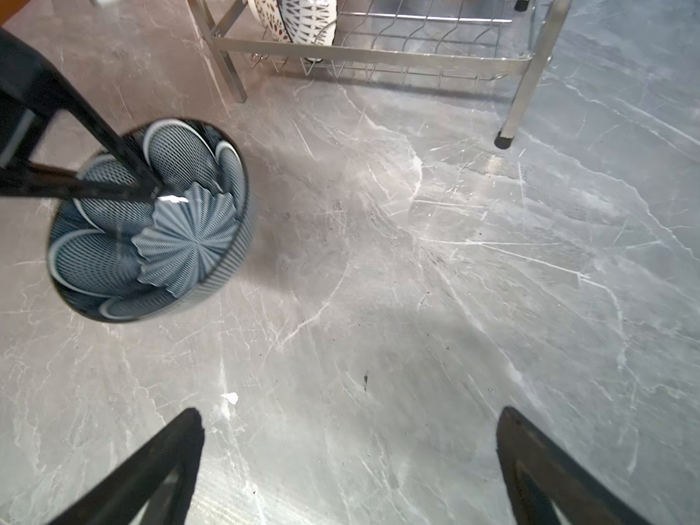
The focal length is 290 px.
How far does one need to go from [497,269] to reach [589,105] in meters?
0.22

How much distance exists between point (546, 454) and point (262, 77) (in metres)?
0.43

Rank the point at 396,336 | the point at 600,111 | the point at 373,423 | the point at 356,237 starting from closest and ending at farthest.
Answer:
the point at 373,423, the point at 396,336, the point at 356,237, the point at 600,111

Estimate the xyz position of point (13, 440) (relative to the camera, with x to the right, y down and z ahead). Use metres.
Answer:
(-0.265, 0.131, 0.234)

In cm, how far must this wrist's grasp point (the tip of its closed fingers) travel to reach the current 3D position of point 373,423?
13.7

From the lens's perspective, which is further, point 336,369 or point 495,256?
point 495,256

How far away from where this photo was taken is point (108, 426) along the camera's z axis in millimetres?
231

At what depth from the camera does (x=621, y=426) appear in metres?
0.20

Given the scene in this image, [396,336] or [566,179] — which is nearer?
[396,336]

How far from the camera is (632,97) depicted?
31.2 cm

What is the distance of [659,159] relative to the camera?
0.28 metres

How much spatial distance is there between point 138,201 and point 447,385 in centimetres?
24.6

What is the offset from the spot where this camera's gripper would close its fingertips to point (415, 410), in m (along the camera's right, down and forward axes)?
(0.048, 0.053, 0.122)

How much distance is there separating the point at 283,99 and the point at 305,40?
63 mm

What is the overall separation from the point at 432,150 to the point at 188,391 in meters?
0.31

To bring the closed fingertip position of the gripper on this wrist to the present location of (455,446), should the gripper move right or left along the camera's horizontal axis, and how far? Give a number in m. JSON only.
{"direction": "right", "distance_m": 0.073}

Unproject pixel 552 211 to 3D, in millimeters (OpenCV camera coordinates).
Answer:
(186, -44, 270)

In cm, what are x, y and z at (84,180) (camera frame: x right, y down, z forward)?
(-15.2, -4.4, 16.7)

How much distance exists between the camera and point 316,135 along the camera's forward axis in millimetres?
329

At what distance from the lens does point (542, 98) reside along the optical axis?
1.057 ft

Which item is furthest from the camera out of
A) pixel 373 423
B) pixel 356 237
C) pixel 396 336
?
pixel 356 237

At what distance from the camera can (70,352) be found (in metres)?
0.26

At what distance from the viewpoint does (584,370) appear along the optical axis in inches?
8.62

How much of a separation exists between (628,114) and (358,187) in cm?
29.1

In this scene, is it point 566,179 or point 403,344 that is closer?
point 403,344

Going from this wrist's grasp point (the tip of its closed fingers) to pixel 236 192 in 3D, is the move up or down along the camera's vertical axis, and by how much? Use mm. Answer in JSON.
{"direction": "up", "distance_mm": 90}

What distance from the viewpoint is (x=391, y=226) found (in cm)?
27.8
